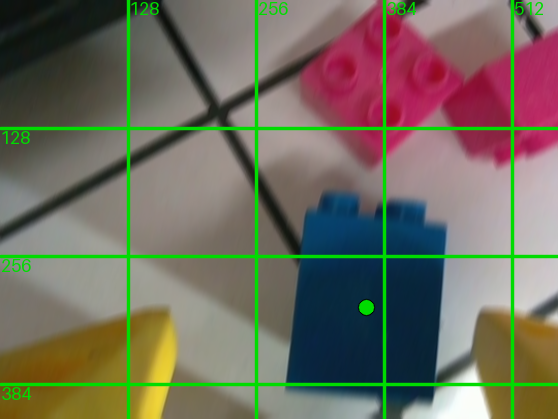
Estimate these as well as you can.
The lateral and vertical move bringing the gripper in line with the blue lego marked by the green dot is 0.9 cm to the right and 0.8 cm up.
